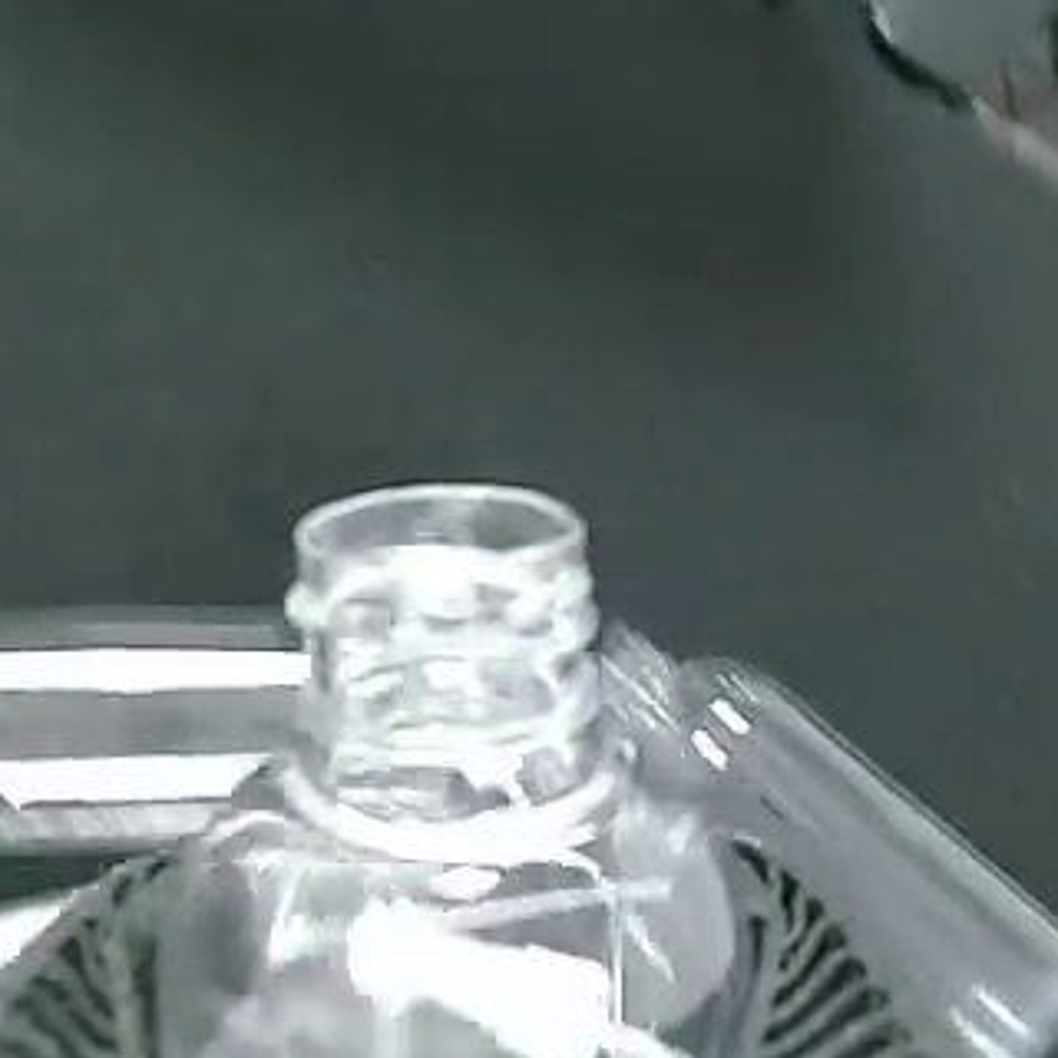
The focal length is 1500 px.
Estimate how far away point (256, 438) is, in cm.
33.3
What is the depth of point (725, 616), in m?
0.34
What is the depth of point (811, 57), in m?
0.41
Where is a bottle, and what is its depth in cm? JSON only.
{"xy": [31, 732], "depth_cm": 27.3}
